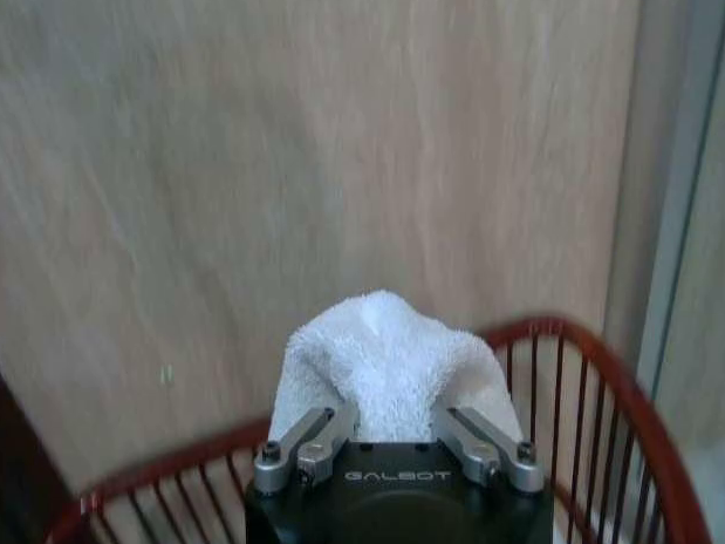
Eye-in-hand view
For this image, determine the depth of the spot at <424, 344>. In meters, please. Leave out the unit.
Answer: 0.191
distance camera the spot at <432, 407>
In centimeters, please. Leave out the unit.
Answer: 17.2
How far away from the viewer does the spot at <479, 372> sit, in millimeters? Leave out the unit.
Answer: 195
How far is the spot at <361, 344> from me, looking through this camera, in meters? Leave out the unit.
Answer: 0.193
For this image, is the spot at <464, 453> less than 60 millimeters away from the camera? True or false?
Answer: False.
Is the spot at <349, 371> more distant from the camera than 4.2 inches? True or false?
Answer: True.
